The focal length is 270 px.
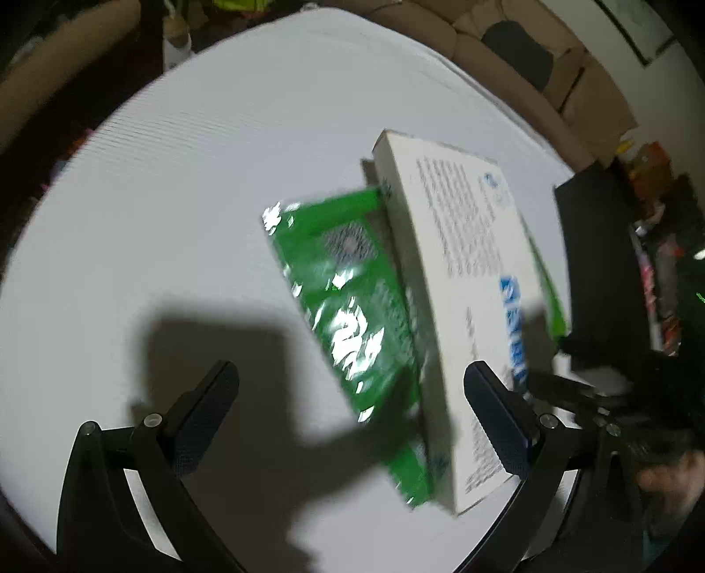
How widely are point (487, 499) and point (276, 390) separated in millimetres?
216

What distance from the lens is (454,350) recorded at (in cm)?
16.2

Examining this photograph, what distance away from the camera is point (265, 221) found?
173mm

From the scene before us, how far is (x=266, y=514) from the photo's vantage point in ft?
0.385

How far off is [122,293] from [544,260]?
421mm

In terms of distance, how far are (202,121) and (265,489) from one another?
28.0 cm

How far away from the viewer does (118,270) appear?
0.127m

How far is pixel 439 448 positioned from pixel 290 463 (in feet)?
0.327

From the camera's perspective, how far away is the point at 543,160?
412 mm

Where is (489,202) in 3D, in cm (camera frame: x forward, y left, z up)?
(21.4, -12.5, 7.7)

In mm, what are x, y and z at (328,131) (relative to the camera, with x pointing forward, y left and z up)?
(218, 20, 141)

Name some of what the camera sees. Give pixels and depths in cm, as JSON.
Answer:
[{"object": "white table", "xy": [198, 176], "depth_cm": 16.4}, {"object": "green packet", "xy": [347, 308], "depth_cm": 17.5}]

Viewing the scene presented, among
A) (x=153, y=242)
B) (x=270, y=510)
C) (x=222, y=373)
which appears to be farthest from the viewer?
(x=153, y=242)

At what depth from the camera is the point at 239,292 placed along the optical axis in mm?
155

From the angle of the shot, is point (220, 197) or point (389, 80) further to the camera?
point (389, 80)

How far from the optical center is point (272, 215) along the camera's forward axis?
0.577 ft

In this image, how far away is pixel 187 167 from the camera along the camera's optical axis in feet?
0.535

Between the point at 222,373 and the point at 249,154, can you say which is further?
the point at 249,154
